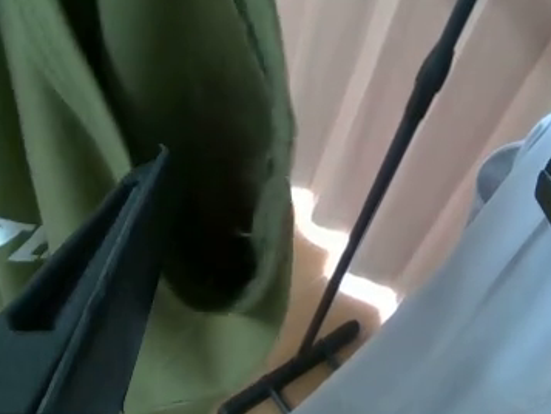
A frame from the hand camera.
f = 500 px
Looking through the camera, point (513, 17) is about 69.7 cm away.
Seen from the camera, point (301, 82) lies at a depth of 115.1 cm.
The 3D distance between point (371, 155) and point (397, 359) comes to 62.5 cm.
